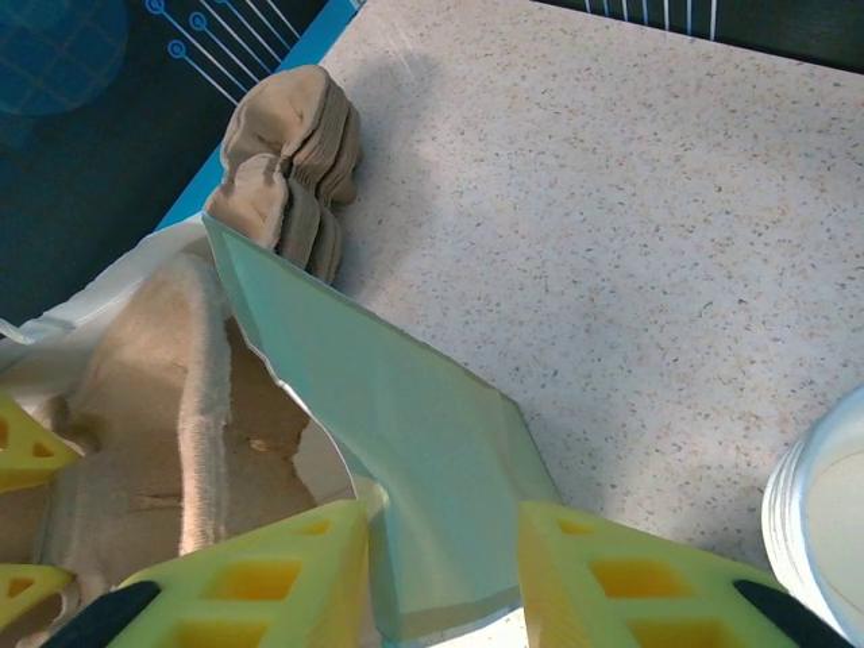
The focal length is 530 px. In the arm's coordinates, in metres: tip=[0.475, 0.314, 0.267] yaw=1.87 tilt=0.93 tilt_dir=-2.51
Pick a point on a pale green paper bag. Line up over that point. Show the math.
Pale green paper bag: pixel (436, 446)
Spot straight below the gripper: (615, 543)
Gap right in the image ≈ -0.017 m
Gap up in the image ≈ 0.022 m
Image right, in the arm's axes = (cos(yaw), sin(yaw)) = (cos(1.87), sin(1.87)) = (-0.295, 0.956)
Image up, in the arm's axes = (-sin(yaw), cos(yaw)) = (-0.956, -0.295)
Move = gap right × image right + gap up × image up = -0.017 × (-0.295, 0.956) + 0.022 × (-0.956, -0.295) = (-0.016, -0.023) m
Target = tip + move = (0.475, 0.314) + (-0.016, -0.023) = (0.459, 0.291) m
Length of the move = √((-0.016)² + (-0.023)²) = 0.028 m
Lined up already (within 0.02 m)? 0.028 ≥ 0.02, so no
